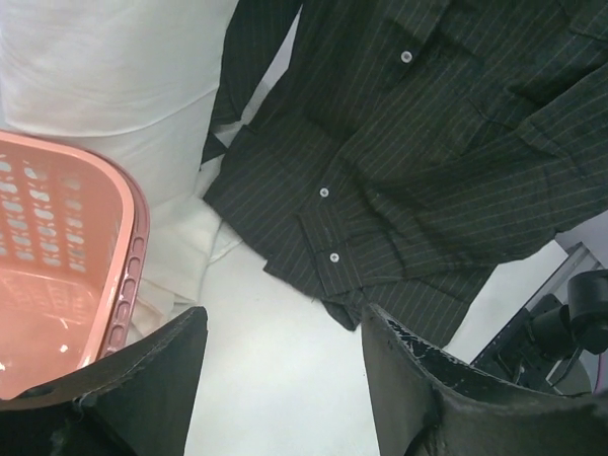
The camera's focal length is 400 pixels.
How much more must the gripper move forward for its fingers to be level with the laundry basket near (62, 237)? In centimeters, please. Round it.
The approach-axis offset between the TCP and the laundry basket near (62, 237) is 15 centimeters.
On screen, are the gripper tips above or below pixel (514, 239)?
In the image, the gripper tips are below pixel (514, 239).
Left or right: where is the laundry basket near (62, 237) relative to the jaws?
The laundry basket near (62, 237) is positioned to the gripper's left.
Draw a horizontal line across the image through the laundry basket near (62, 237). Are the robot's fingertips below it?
Yes.
